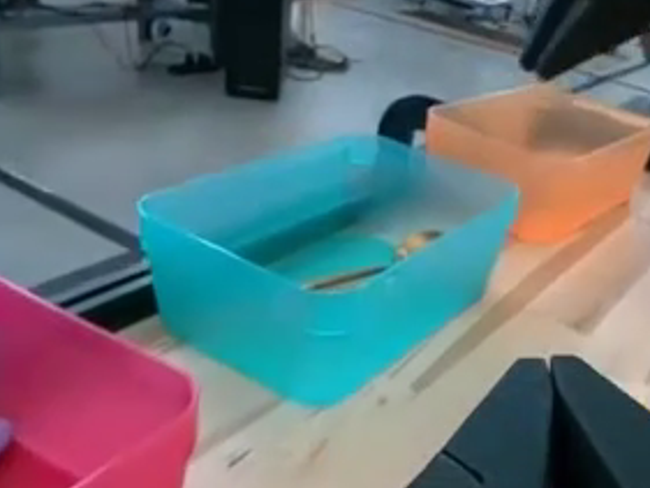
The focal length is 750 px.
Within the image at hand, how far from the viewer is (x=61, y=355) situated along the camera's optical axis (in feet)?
0.959

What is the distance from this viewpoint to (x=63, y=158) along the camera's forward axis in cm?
292.5

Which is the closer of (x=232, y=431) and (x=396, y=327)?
(x=232, y=431)

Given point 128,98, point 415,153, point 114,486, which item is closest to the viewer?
point 114,486

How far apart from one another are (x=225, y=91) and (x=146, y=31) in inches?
27.45

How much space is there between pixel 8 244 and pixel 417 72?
2.631m

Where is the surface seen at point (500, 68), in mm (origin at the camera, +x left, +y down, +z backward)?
(-1116, -1118, -4666)

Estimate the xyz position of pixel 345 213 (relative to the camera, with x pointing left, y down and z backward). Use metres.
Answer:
(-0.016, -0.020, -0.507)

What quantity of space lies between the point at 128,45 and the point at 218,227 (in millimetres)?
4166

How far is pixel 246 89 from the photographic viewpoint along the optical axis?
12.462 feet

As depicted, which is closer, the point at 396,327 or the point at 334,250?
the point at 396,327

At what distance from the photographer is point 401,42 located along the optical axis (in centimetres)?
492.8

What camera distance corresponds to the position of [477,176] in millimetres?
447

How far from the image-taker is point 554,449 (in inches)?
3.10

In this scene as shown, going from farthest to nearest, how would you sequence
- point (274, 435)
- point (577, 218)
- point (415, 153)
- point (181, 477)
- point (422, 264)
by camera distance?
point (577, 218)
point (415, 153)
point (422, 264)
point (274, 435)
point (181, 477)

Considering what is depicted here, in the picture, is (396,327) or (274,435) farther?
(396,327)

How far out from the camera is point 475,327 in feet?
1.371

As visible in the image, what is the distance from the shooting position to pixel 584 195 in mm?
526

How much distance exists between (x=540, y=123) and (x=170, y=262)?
42.4 centimetres

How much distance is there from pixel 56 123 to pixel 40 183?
0.610 meters

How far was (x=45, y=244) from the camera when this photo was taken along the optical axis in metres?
2.338

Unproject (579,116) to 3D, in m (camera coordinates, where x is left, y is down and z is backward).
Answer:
(-0.231, -0.117, -0.656)

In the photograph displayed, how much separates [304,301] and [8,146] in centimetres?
289.4
